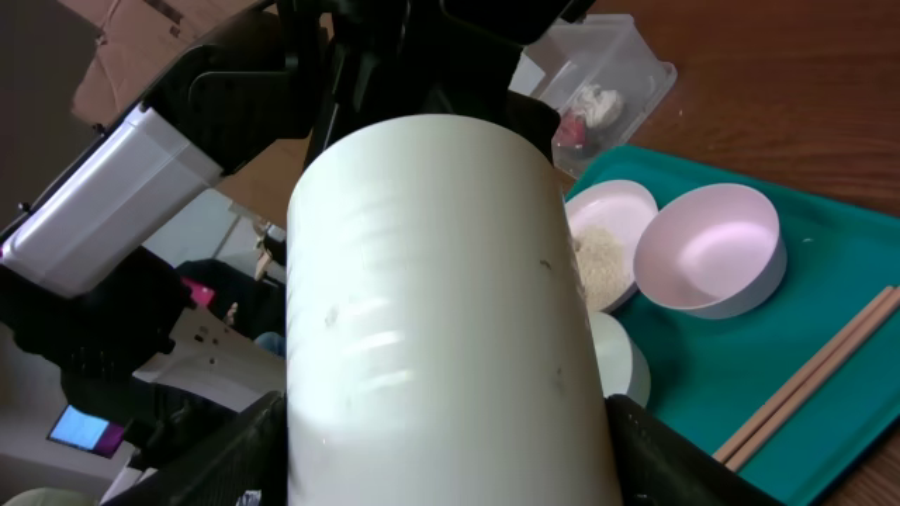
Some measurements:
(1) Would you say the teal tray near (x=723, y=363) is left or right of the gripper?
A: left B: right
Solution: B
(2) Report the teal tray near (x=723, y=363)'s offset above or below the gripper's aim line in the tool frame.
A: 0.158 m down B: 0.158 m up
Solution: A
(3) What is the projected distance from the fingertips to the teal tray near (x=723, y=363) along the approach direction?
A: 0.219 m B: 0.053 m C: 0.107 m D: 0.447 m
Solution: A
